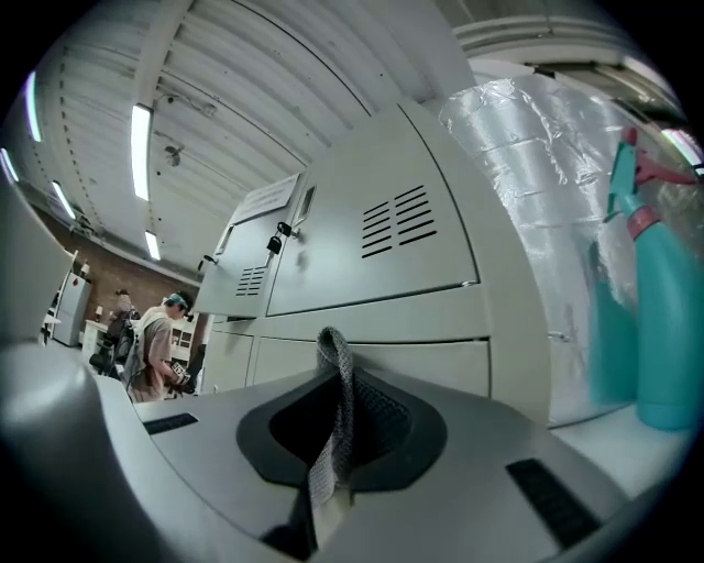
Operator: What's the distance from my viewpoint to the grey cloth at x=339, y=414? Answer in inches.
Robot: I'd estimate 3.7 in.
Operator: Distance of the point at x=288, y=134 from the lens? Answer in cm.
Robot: I'd say 109.5 cm.
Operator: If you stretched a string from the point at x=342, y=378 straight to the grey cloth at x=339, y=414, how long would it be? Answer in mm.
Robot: 27 mm or so.
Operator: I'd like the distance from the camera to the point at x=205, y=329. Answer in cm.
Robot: The depth is 340.8 cm.
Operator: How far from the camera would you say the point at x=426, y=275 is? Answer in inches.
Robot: 4.2 in.
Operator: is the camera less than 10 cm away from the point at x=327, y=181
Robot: Nope.
